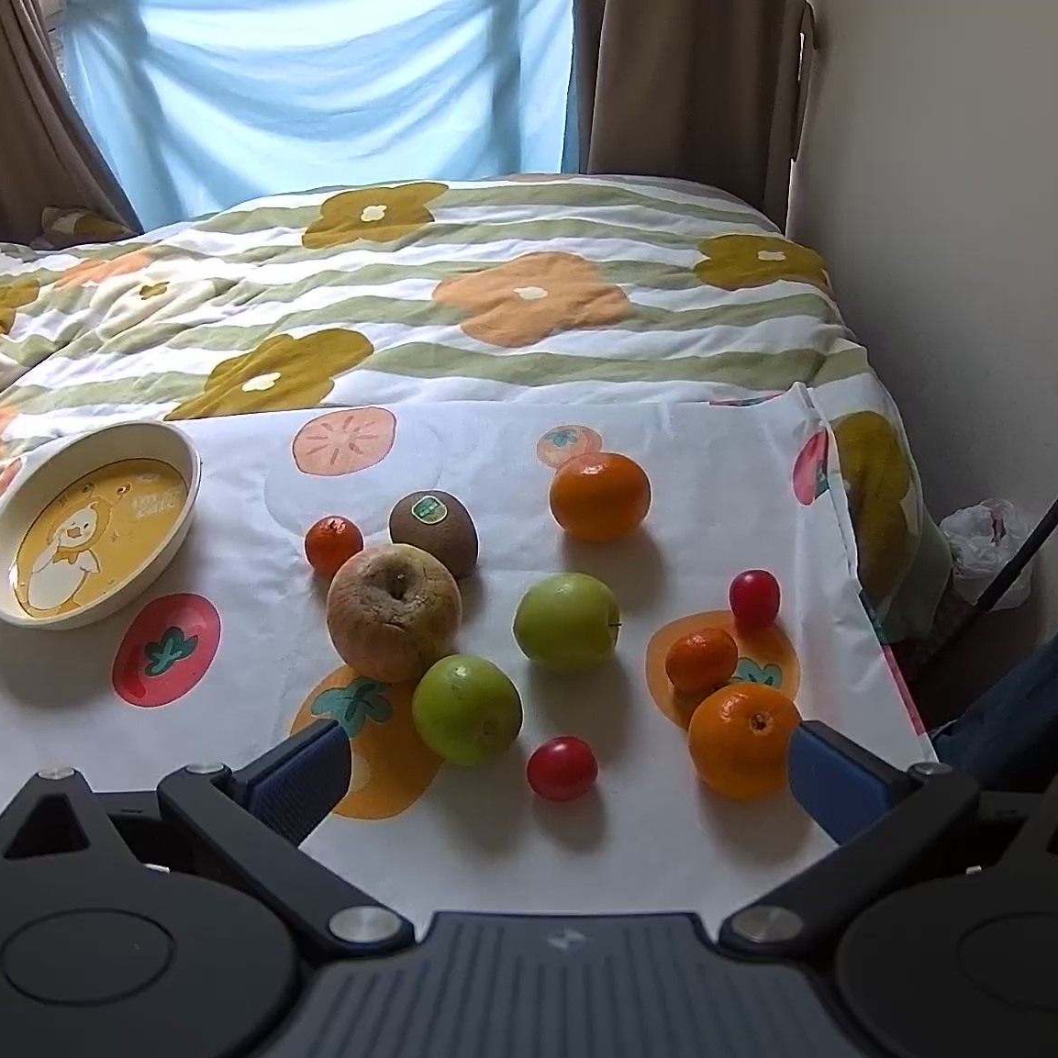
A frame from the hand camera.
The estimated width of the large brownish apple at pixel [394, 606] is 6.9 centimetres.
